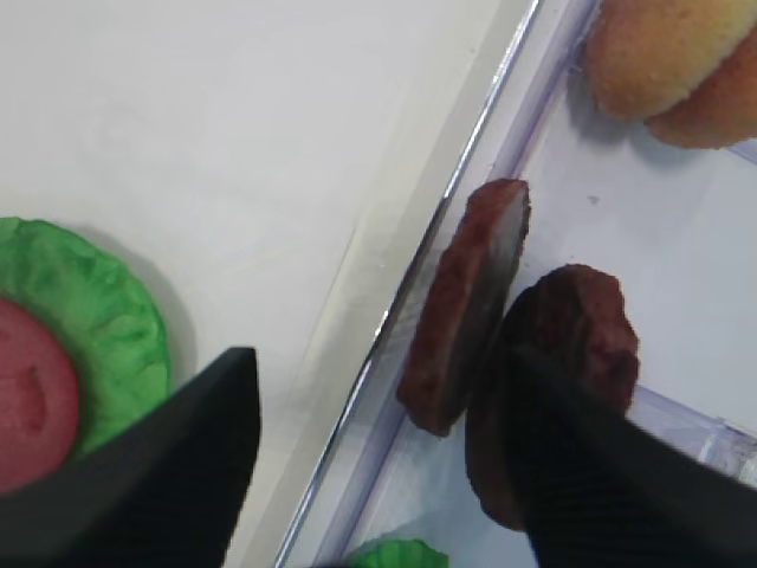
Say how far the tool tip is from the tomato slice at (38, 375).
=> 5.6 in.
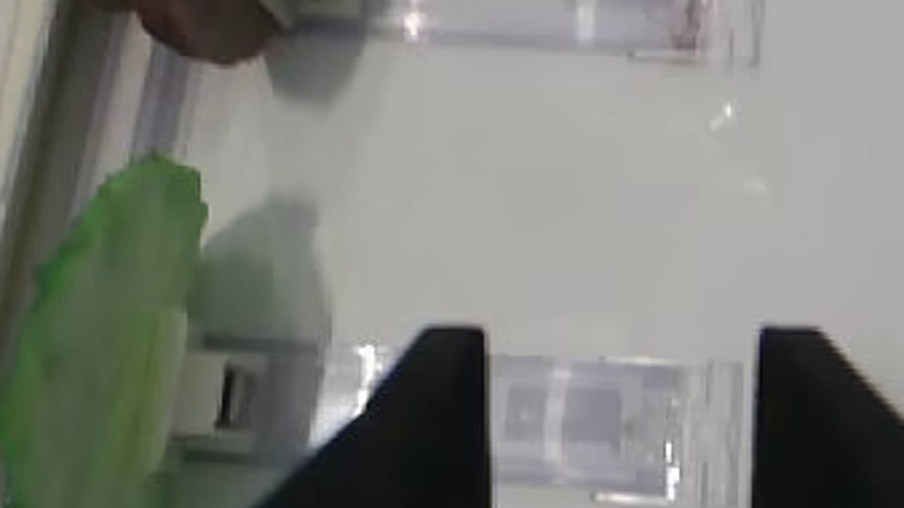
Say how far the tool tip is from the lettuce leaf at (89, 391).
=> 7.7 in.
